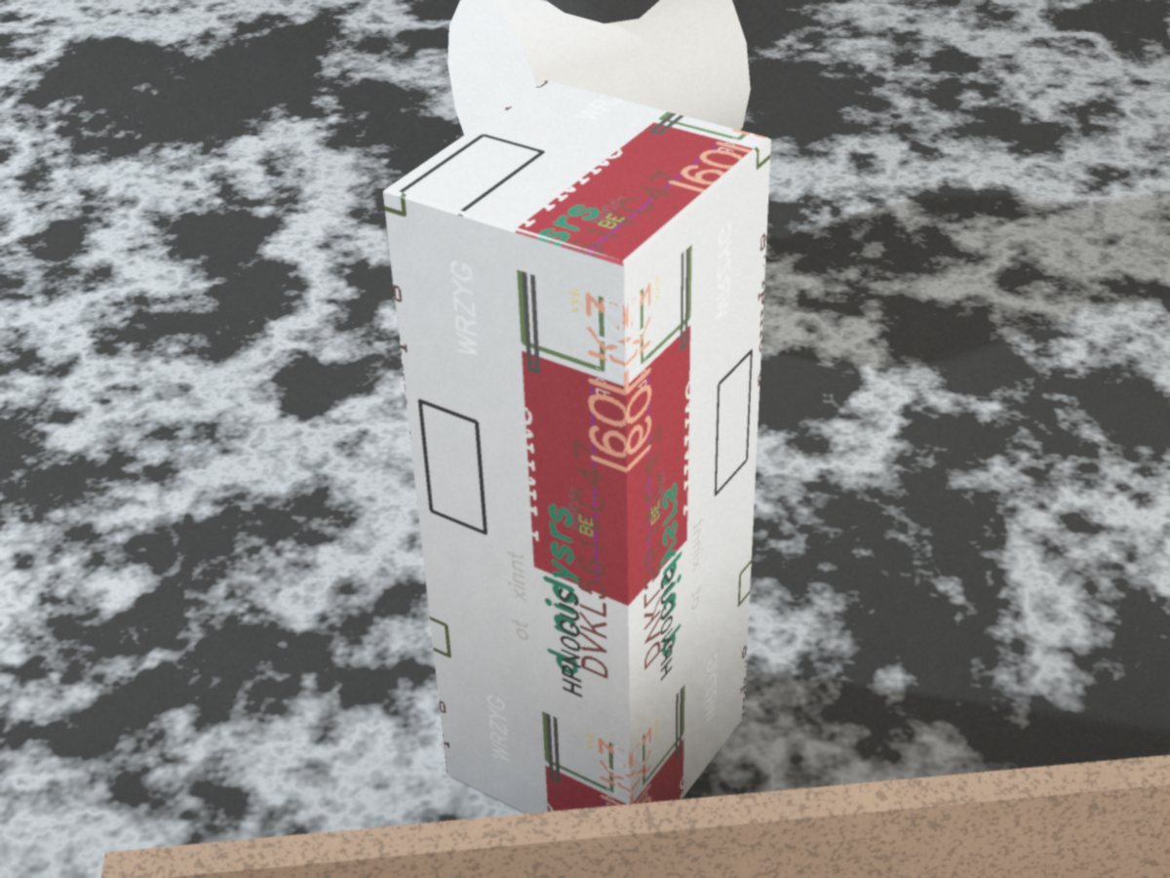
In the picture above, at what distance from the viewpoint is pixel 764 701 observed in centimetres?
54.8

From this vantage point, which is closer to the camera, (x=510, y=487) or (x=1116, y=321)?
(x=510, y=487)

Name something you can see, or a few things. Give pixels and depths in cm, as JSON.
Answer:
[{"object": "box", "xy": [584, 439], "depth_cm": 40.8}]

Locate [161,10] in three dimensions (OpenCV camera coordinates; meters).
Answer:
(-0.255, -0.258, 1.012)

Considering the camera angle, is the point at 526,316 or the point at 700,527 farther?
the point at 700,527

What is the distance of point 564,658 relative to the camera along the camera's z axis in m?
0.460

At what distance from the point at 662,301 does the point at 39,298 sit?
0.449 m

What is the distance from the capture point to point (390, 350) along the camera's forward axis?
715 mm

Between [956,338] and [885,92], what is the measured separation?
0.236 m

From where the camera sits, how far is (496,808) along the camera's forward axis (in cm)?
51.5

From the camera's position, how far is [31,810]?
1.703ft

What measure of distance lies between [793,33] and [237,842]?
0.712m

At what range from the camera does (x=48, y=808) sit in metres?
0.519

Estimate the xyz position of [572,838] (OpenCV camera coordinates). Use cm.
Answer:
(-0.3, 8.4, 35.4)

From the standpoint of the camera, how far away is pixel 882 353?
70.5 centimetres

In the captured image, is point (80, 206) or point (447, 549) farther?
point (80, 206)

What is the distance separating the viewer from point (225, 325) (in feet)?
2.409

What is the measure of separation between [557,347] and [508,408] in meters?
0.028
